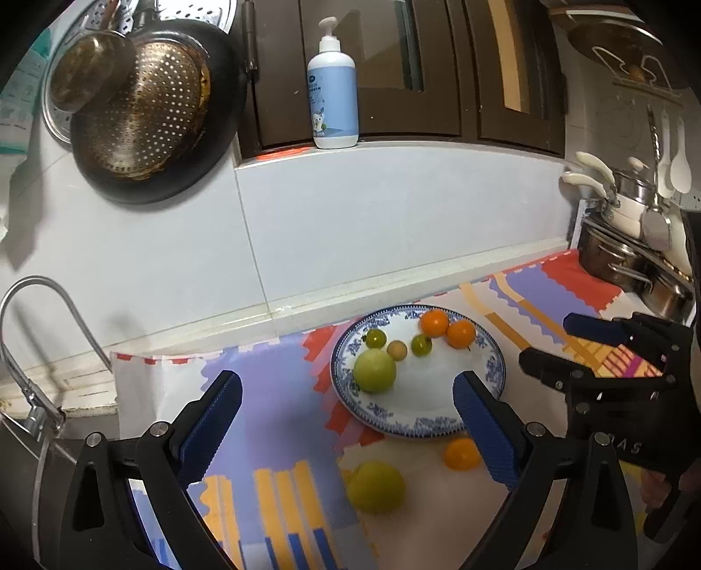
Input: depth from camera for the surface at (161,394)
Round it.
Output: 29cm
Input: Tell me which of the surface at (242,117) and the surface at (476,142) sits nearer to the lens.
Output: The surface at (242,117)
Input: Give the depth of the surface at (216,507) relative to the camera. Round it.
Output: 18cm
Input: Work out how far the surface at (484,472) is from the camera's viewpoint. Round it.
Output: 19cm
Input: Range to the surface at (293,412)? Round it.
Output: 28cm
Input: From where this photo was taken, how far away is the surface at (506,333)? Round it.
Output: 35cm
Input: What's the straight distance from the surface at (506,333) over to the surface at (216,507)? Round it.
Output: 43cm
